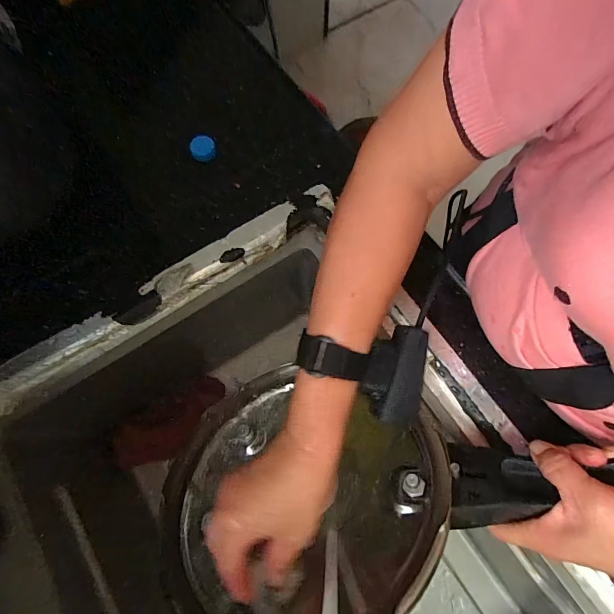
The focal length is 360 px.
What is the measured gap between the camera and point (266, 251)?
411 millimetres

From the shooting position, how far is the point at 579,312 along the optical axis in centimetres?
19.3

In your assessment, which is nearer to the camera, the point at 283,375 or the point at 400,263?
the point at 400,263

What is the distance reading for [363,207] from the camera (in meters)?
0.251

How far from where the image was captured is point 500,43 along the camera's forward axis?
165 millimetres

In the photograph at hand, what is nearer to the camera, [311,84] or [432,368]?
[432,368]

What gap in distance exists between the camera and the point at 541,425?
13.14 inches

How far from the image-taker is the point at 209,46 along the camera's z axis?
713 mm

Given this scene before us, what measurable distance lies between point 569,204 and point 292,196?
0.296m

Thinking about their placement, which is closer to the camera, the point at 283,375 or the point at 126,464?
the point at 283,375

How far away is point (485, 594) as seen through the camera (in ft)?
1.569

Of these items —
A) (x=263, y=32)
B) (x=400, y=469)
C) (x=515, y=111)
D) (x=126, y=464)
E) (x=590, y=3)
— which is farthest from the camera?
(x=263, y=32)

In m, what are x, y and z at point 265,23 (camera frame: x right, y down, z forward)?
(-0.168, -1.150, 1.473)

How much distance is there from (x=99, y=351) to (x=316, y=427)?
0.258m

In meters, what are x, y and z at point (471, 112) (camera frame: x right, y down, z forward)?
(0.085, -0.100, 0.187)

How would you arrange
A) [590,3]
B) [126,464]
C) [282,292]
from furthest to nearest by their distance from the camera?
1. [282,292]
2. [126,464]
3. [590,3]

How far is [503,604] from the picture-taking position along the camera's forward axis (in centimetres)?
47.1

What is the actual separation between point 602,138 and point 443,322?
0.225 m

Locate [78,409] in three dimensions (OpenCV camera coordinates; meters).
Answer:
(-0.298, 0.133, 0.473)

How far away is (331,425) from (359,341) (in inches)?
2.35

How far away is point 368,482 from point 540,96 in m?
0.301

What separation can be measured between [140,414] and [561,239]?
20.53 inches

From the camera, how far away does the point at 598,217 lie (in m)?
0.163
